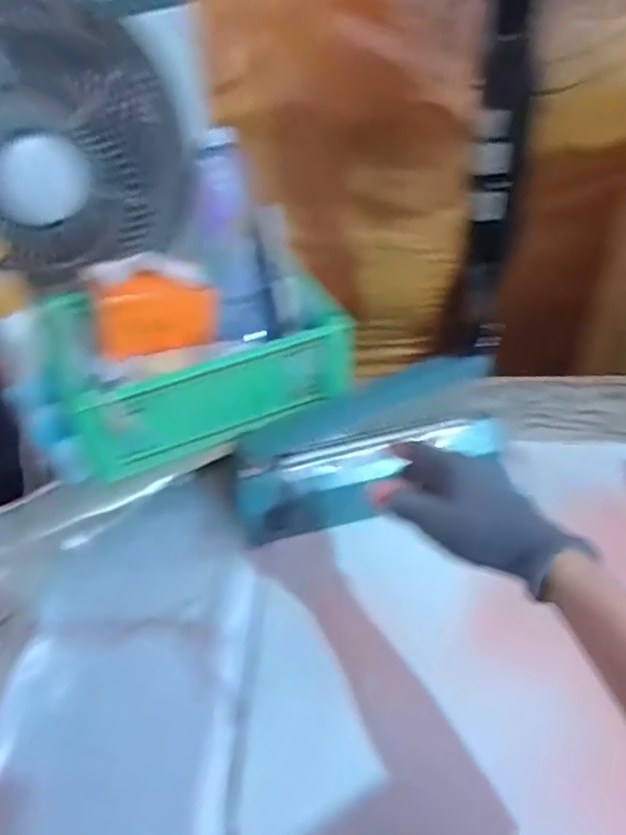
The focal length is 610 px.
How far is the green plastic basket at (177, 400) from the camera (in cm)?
64.1
